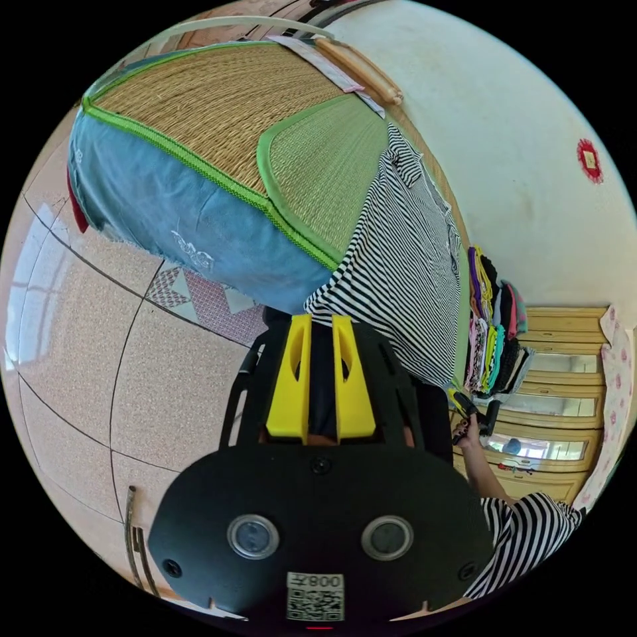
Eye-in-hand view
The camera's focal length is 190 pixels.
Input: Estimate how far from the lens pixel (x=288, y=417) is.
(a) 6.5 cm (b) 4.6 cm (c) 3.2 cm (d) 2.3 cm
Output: a
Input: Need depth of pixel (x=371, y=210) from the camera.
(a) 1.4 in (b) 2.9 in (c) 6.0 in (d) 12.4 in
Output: d
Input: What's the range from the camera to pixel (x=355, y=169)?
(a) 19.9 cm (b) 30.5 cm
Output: b
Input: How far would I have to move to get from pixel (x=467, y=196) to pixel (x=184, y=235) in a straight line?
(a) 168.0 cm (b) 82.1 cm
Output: a
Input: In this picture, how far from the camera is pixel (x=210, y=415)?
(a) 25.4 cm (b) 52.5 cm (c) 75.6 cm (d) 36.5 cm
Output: c
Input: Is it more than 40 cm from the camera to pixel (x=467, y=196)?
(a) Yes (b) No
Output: a
